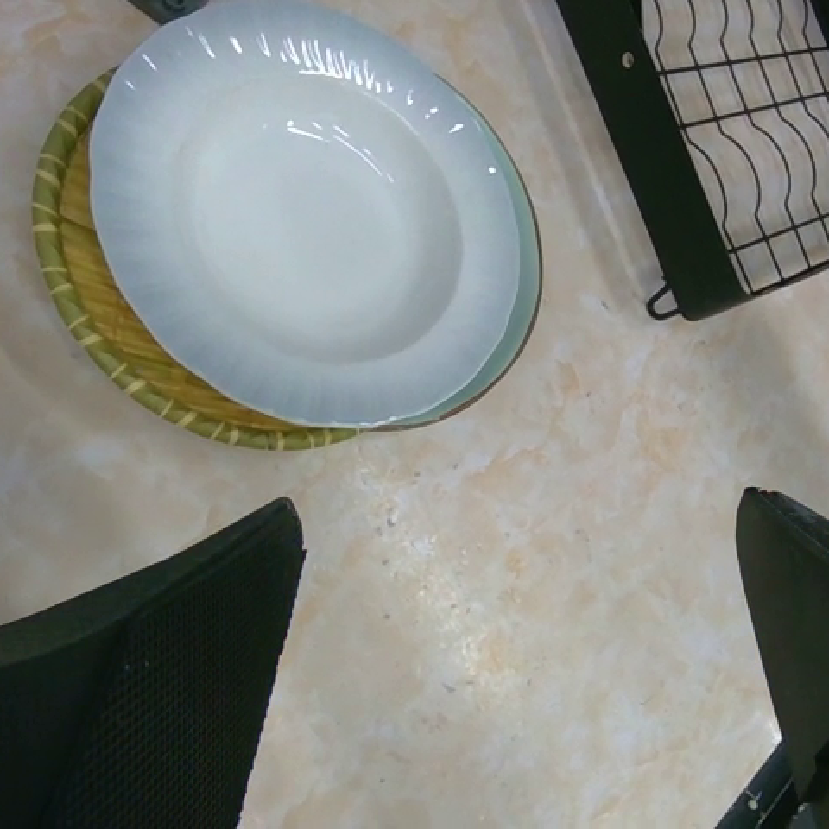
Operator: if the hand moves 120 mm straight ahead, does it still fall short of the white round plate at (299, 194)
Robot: Yes
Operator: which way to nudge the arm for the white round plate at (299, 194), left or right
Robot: left
